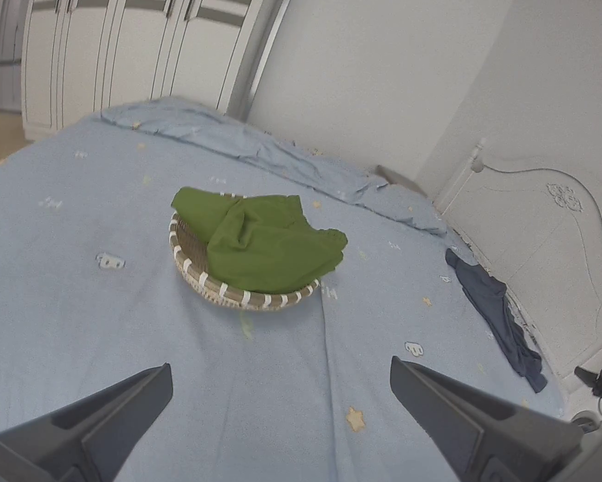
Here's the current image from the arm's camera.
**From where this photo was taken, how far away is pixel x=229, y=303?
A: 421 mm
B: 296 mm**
B

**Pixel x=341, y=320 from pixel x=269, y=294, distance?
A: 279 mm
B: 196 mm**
B

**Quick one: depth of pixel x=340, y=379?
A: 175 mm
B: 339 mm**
B

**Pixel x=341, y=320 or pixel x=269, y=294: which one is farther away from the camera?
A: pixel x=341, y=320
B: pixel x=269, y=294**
A

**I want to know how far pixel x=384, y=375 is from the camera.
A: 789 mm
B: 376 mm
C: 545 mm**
B

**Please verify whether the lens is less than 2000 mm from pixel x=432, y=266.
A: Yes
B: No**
A

